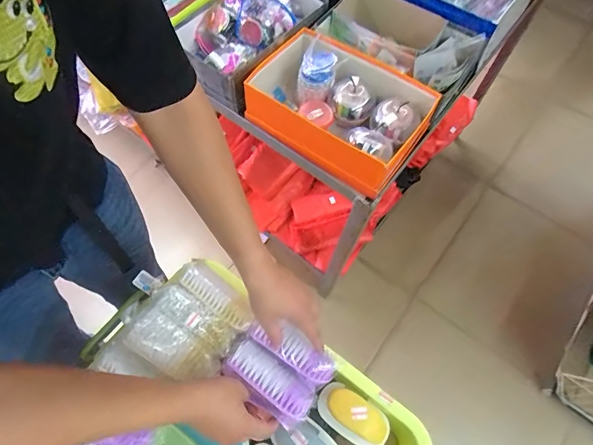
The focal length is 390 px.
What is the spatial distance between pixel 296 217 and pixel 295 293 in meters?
0.734

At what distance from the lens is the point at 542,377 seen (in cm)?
131.5

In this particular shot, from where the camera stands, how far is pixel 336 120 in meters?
0.797

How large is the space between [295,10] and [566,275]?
134.3 cm

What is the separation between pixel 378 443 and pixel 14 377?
0.491m

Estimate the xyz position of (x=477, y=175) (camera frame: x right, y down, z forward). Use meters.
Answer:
(0.762, -0.198, 1.671)

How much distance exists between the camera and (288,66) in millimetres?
842

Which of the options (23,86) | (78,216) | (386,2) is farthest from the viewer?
(386,2)

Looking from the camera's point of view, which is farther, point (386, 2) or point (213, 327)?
point (386, 2)

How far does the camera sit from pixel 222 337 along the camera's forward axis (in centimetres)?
58.6

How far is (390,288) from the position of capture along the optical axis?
1.417 metres

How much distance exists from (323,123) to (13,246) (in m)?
0.560

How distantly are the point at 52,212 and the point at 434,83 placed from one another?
66.2cm

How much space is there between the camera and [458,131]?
1.546 m

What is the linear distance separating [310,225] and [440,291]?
644 mm

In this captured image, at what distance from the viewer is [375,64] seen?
2.598 feet

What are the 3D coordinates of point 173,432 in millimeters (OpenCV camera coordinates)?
(-186, 318, 578)

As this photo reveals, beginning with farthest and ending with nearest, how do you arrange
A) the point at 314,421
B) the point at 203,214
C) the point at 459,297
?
the point at 459,297 → the point at 314,421 → the point at 203,214

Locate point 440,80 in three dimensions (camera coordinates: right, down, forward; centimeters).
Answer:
(26.4, -26.1, 72.4)

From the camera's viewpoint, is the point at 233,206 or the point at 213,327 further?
the point at 213,327

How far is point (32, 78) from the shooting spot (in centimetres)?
29.5

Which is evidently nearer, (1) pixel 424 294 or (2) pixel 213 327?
(2) pixel 213 327

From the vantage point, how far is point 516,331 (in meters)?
1.543
